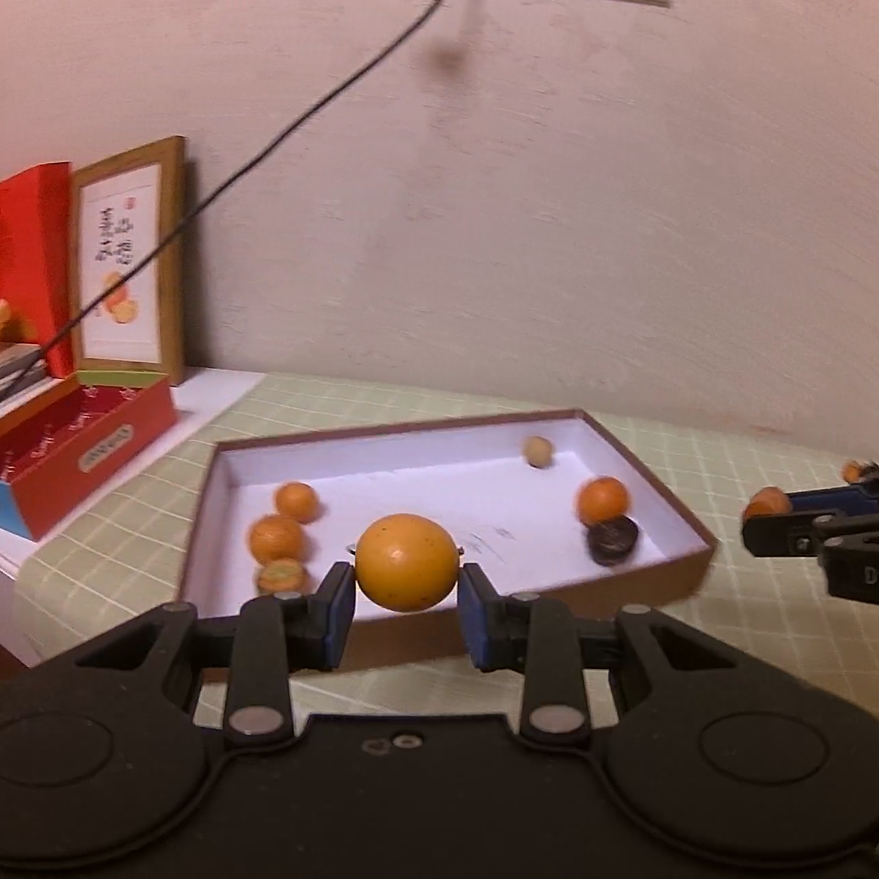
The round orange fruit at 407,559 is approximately 0.031 metres in width.
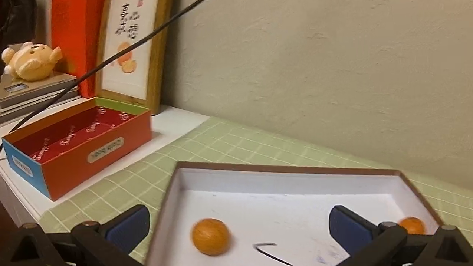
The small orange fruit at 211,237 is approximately 0.037 metres in width.
